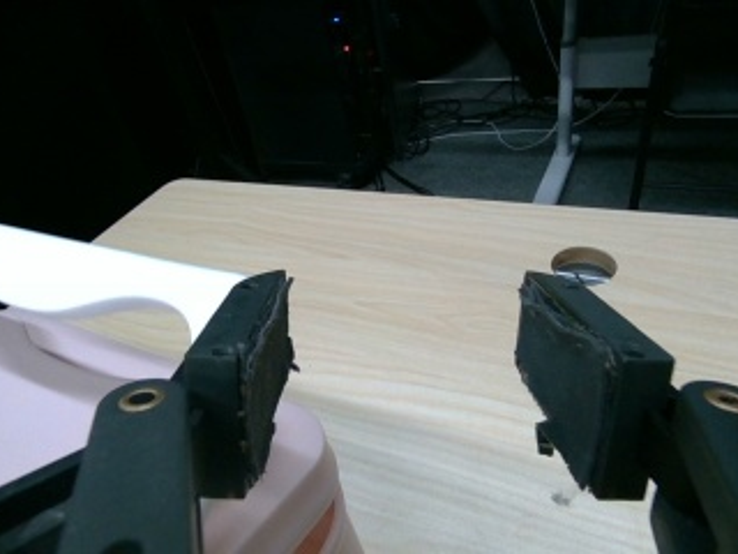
### Depth of the surface at (x=460, y=504) from the viewer?
(1) 11.2 inches
(2) 17.1 inches
(3) 26.1 inches
(4) 39.9 inches
(1)

### Which is closer to the camera if you compare the surface at (x=547, y=469) and the surface at (x=545, y=130)?
(1) the surface at (x=545, y=130)
(2) the surface at (x=547, y=469)
(2)

### Find out if the surface at (x=580, y=114) is farther than 100 inches from the camera
(1) Yes
(2) No
(2)

